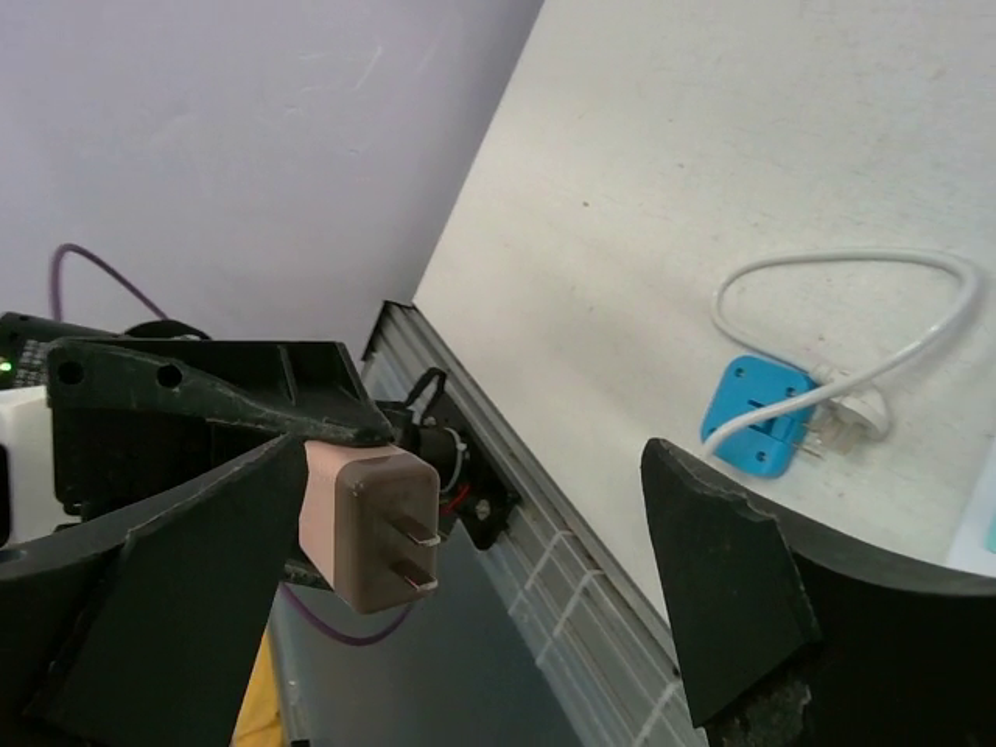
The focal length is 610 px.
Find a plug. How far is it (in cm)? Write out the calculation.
Location: (368, 533)
Endpoints: (365, 612), (371, 449)
Apparent span = √((371 − 365)² + (612 − 449)²) = 163 px
Physical span ≈ 4.4 cm
Depth = focal length × physical span / apparent span = 610 × 4.4 / 163 = 16.5 cm
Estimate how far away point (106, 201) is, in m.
0.659
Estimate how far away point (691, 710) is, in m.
0.113
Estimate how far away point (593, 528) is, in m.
0.463
